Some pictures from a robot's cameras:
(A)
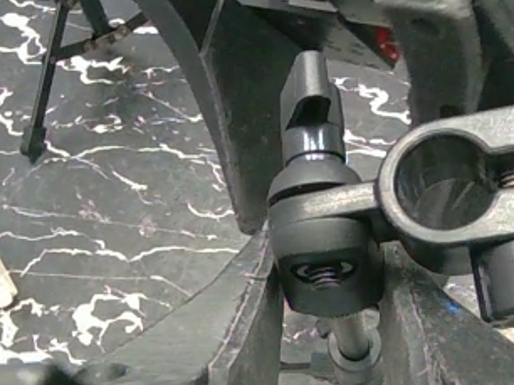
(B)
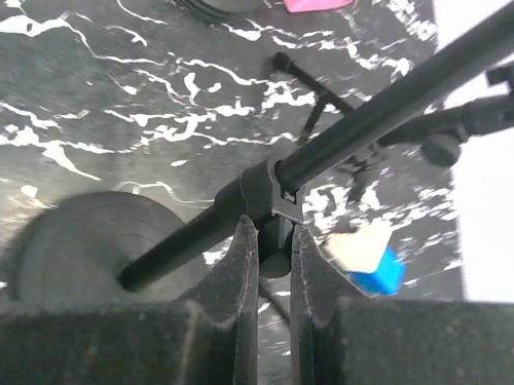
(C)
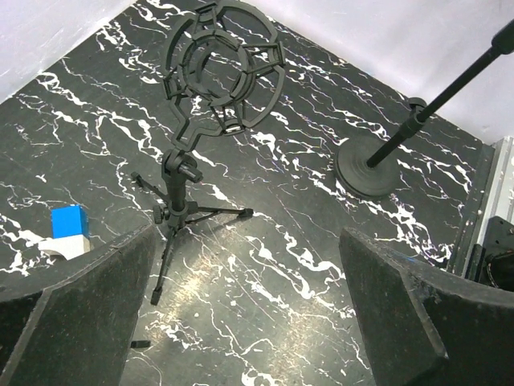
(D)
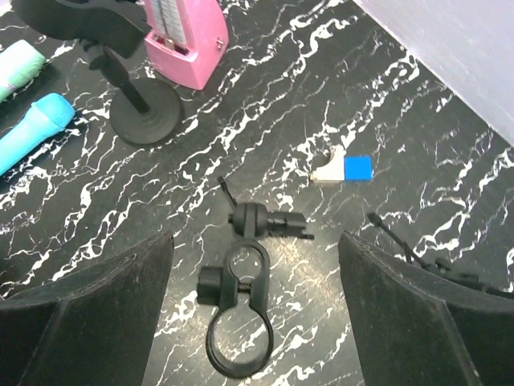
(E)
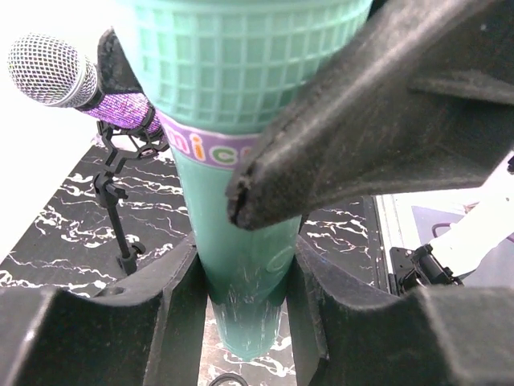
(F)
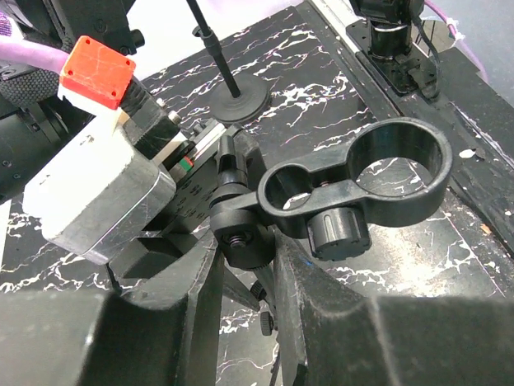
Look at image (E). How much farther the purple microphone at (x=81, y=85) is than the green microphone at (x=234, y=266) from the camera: 12.5 cm.
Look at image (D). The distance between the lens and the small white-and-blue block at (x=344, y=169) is 44.4 cm.
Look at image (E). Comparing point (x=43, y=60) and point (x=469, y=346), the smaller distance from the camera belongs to point (x=469, y=346).
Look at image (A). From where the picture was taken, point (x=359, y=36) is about 22.0 cm away.
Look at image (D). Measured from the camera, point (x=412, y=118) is 49.2 cm away.
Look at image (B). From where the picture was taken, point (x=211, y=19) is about 31.9 cm away.
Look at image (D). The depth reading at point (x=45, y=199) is 45.8 cm.
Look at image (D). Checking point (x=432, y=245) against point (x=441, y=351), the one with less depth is point (x=441, y=351).
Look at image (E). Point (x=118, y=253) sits 60.8 cm from the camera.
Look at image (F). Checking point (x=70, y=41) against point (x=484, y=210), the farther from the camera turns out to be point (x=484, y=210).
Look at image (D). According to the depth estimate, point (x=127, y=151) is 47.2 cm from the camera.
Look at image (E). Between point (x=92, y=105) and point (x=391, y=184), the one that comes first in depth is point (x=391, y=184).
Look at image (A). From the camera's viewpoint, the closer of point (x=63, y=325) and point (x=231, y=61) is point (x=231, y=61).
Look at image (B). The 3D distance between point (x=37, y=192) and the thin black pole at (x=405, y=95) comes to 21.4 cm.
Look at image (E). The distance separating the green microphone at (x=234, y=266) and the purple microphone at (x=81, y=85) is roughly 19.7 cm.
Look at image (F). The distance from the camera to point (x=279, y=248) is 11.7 cm.
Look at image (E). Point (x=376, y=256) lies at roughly 68.6 cm from the camera.
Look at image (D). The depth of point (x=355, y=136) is 48.5 cm.
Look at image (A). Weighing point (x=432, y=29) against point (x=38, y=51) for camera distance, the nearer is point (x=432, y=29).
